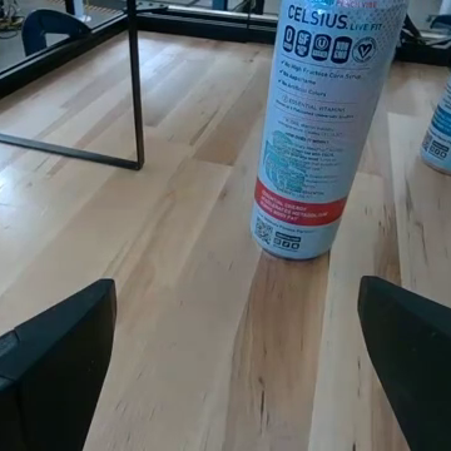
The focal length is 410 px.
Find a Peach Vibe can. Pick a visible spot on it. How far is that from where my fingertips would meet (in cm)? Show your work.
Where the fingertips would meet: pixel (237, 300), depth ~ 11.0 cm
Peach Vibe can: pixel (321, 125), depth ~ 20.1 cm
Ahead = object depth - fingertip depth = 20.1 - 11.0 = 9.1 cm
Right of the fingertips ~ 5.0 cm
Down from the fingertips ~ -7.0 cm
Distance = sqrt(ahead**2 + right**2 + down**2) = sqrt(9.1**2 + 5.0**2 + (-7.0)**2) = 12.5 cm
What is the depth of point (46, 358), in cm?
6.8
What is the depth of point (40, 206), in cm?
29.9
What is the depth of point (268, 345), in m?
0.214
